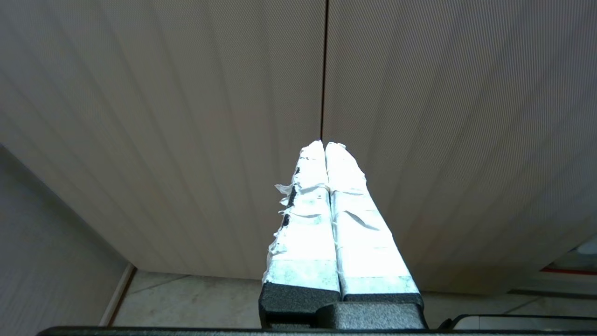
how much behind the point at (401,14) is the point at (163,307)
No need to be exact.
19 inches
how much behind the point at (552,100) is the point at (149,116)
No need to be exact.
2 inches
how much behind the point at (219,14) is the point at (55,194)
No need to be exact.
10 inches
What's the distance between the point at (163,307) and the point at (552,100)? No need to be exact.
32 inches
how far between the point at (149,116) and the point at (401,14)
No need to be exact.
11 inches
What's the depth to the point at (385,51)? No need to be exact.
10 inches
